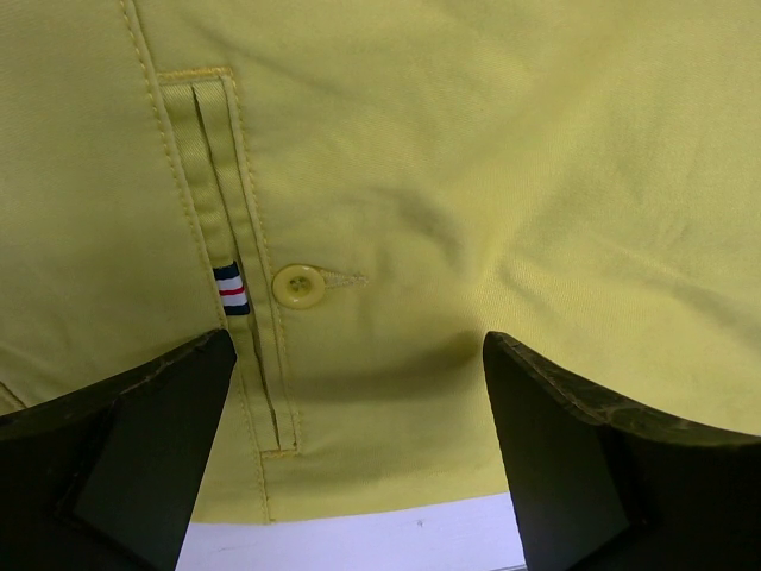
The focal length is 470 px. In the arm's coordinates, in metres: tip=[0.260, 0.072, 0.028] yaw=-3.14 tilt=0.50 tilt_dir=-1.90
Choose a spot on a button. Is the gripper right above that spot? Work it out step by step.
Button: pixel (297, 284)
Spot straight below the gripper: (352, 334)
Error right in the picture ≈ -0.017 m
Error up in the picture ≈ 0.018 m
Picture right, in the arm's axes = (cos(yaw), sin(yaw)) = (cos(-3.14), sin(-3.14)) = (-1.000, -0.002)
Picture up, in the arm's axes = (-sin(yaw), cos(yaw)) = (0.002, -1.000)
Move = error right * picture right + error up * picture up = -0.017 * (-1.000, -0.002) + 0.018 * (0.002, -1.000) = (0.017, -0.018) m
Goal = tip + move = (0.260, 0.072) + (0.017, -0.018) = (0.277, 0.054) m
Length of the move = sqrt(0.017^2 + (-0.018)^2) = 0.025 m
Lined up (within 0.02 m)? 0.025 >= 0.02, so no
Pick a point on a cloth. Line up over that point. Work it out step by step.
Cloth: pixel (363, 187)
Spot straight below the gripper: (352, 334)
Error right in the picture ≈ 0.003 m
Error up in the picture ≈ 0.049 m
Picture right, in the arm's axes = (cos(yaw), sin(yaw)) = (cos(-3.14), sin(-3.14)) = (-1.000, -0.002)
Picture up, in the arm's axes = (-sin(yaw), cos(yaw)) = (0.002, -1.000)
Move = error right * picture right + error up * picture up = 0.003 * (-1.000, -0.002) + 0.049 * (0.002, -1.000) = (-0.003, -0.049) m
Goal = tip + move = (0.260, 0.072) + (-0.003, -0.049) = (0.257, 0.023) m
Length of the move = sqrt((-0.003)^2 + (-0.049)^2) = 0.049 m
Lined up before moving (within 0.02 m)? 0.049 >= 0.02, so no
